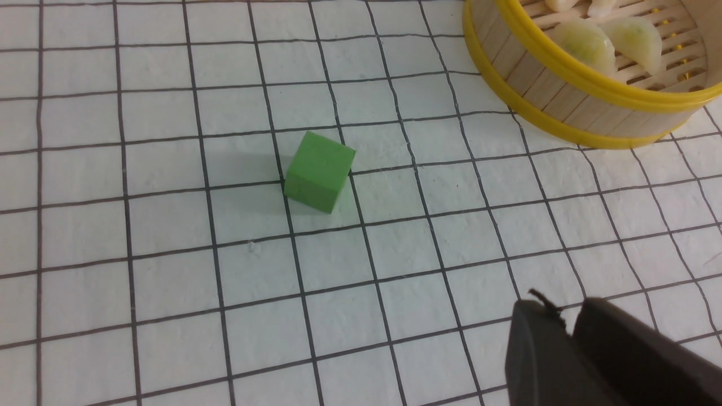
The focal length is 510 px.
Would you say the white dumpling located at x=633, y=32 is wider than 1.8 centimetres?
=> yes
How long is it, the white dumpling located at x=633, y=32? I need it in cm. Round it. Don't use digits.
=> five centimetres
How wide is the green cube, so I know how far to open the claw? I need it in cm. Round it. Don't use digits.
=> four centimetres
